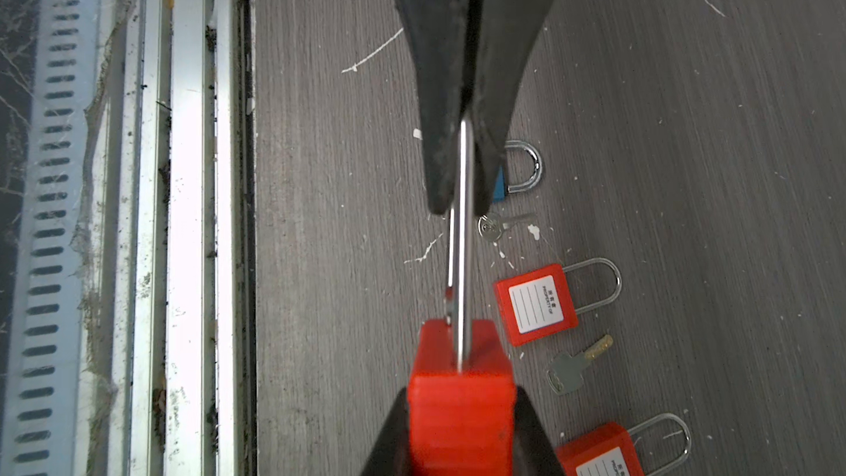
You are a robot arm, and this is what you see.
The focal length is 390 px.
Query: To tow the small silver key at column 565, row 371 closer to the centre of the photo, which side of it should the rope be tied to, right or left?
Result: left
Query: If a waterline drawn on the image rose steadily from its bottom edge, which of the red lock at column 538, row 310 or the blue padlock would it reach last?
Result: the blue padlock
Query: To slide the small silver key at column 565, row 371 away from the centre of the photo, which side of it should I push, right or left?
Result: left
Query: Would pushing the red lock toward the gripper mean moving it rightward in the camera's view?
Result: no
